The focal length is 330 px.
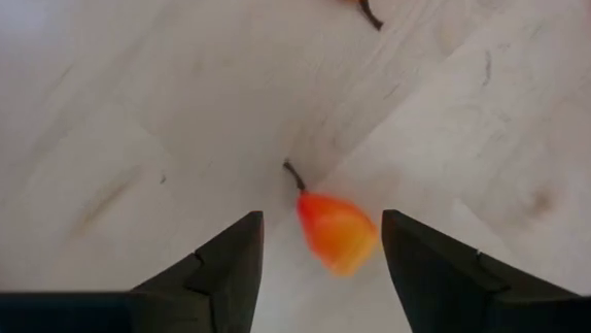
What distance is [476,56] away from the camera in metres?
0.143

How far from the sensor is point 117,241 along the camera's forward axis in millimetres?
157

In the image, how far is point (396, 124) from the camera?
14.6 cm

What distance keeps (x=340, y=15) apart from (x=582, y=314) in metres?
0.135

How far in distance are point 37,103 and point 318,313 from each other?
0.167 meters

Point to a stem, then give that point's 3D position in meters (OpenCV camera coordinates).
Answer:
[300,181], at (0.002, 0.007, 0.150)

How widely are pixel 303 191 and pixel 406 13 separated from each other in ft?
0.293

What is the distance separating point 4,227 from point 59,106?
6.6 centimetres

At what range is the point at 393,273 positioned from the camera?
0.097 m

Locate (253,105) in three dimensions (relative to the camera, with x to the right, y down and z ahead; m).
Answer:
(-0.019, -0.028, 0.150)

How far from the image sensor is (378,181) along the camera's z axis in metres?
0.148

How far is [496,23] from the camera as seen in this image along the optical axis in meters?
0.142

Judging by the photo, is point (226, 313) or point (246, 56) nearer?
point (226, 313)

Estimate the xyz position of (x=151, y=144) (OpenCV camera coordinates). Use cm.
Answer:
(-6.7, -1.0, 15.4)

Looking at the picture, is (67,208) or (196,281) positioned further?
(67,208)

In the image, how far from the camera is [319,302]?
0.499ft

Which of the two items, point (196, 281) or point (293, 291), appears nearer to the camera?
point (196, 281)

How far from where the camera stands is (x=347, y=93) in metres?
0.147
